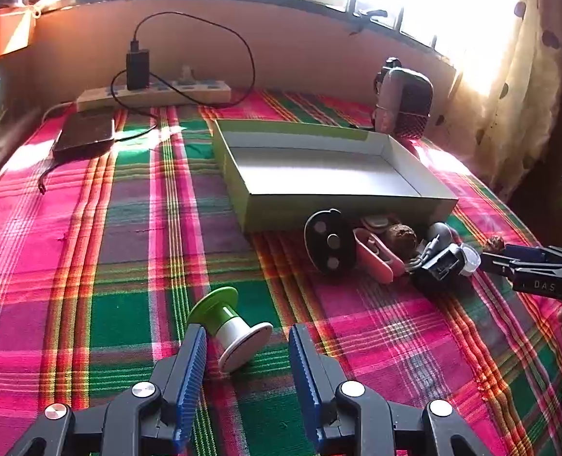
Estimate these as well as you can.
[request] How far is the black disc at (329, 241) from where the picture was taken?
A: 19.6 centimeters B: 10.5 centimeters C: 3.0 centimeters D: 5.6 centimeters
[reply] A
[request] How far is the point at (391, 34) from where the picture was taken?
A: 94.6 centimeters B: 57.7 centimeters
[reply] B
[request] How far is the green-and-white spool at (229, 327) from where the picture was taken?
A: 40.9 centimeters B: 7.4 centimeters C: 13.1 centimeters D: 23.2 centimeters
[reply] C
